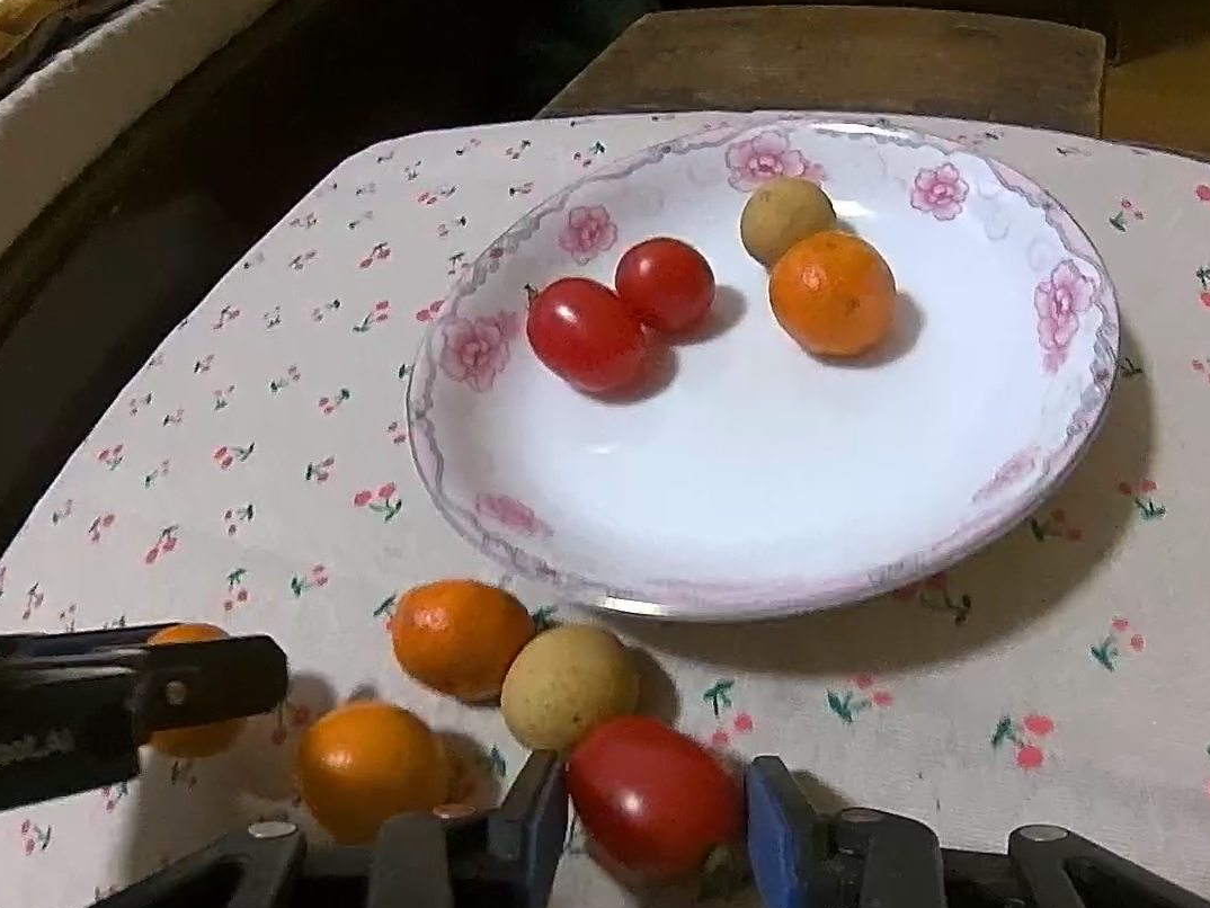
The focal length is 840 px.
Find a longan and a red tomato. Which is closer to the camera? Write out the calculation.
Longan: pixel (571, 687), depth ≈ 17.4 cm
Red tomato: pixel (656, 794), depth ≈ 13.5 cm
Comparison: 13.5 < 17.4
Closer to the camera: red tomato
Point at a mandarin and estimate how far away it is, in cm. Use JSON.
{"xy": [464, 639], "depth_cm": 18.3}
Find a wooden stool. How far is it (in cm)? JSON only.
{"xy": [825, 62], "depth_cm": 35.4}
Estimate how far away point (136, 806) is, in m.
0.214
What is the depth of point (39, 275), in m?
0.323
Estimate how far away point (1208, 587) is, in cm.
16.5
